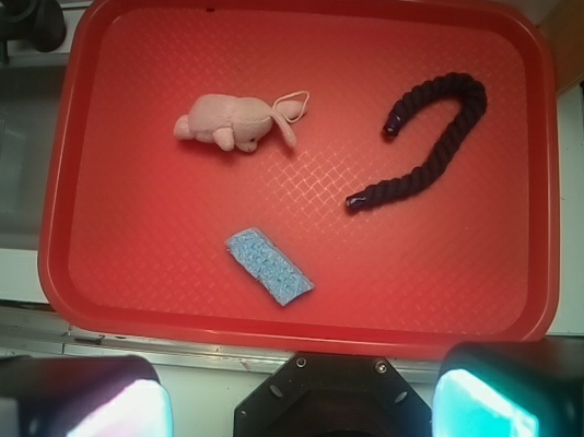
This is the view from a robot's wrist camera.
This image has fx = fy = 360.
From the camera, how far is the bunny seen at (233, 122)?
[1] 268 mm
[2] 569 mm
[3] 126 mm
[1]
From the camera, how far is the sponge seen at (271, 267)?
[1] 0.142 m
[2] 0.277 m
[2]
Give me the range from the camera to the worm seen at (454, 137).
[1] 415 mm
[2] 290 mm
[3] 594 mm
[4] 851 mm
[2]
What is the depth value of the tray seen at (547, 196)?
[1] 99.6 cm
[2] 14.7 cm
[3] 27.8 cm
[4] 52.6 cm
[3]
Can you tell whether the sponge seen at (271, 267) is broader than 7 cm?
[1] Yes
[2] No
[2]
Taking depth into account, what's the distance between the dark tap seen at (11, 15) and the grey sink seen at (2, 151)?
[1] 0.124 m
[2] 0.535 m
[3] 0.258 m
[1]
